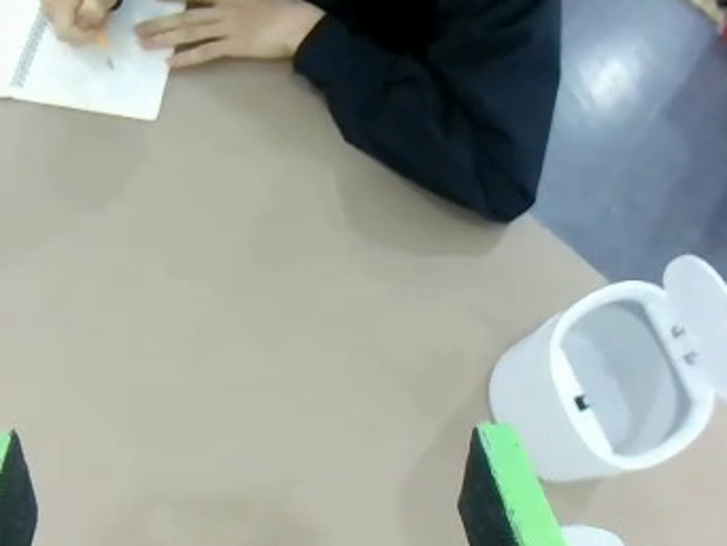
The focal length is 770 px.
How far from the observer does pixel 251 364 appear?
0.629 meters

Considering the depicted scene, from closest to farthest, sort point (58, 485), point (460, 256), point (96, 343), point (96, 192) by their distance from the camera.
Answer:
point (58, 485) → point (96, 343) → point (96, 192) → point (460, 256)

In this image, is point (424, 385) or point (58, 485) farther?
point (424, 385)

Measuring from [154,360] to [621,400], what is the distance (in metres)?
0.403

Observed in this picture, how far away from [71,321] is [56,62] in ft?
0.849

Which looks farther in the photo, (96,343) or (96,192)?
(96,192)

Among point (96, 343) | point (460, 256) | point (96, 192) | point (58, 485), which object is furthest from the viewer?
point (460, 256)

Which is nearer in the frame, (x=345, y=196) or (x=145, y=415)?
(x=145, y=415)

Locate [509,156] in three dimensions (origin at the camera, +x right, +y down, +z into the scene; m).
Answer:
(0.123, -0.098, 0.643)

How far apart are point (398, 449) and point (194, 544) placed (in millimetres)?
183

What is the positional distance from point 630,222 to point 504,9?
130.5 cm

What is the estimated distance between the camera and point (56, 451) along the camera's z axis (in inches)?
22.70

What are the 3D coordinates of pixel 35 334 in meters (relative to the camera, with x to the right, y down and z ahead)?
(-0.271, 0.052, 0.602)

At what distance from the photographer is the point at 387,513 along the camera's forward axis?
24.03 inches

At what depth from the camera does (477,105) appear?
2.065 ft

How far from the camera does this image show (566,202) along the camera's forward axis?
1.777 m

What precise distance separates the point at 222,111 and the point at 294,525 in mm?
374

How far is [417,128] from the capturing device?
652 mm

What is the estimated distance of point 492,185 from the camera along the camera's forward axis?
658 mm

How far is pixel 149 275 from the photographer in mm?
637

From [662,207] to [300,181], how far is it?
139.5cm

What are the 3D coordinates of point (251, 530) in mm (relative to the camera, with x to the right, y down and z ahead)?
(-87, 204, 586)

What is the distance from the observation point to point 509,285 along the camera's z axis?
694 millimetres
